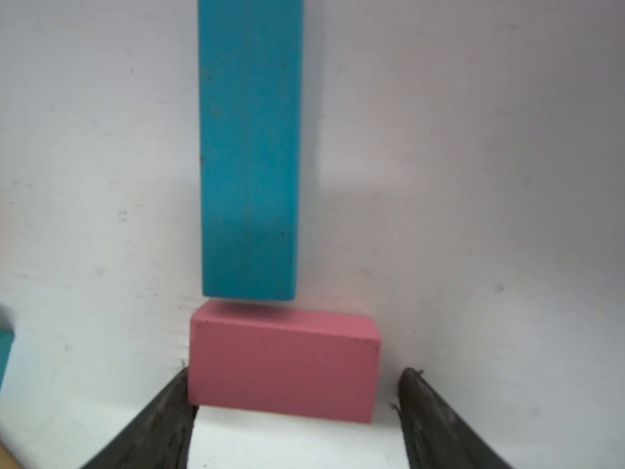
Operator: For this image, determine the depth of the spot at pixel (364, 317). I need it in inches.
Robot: That's 3.7 in.
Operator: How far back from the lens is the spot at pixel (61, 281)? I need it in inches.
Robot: 3.5 in from the camera.
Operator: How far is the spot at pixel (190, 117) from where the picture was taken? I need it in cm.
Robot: Estimated at 8.3 cm.
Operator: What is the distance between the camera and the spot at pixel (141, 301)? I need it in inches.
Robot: It's 3.6 in away.
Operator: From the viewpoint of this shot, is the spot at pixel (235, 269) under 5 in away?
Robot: Yep
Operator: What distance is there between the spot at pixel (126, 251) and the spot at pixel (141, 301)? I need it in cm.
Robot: ~1.8 cm
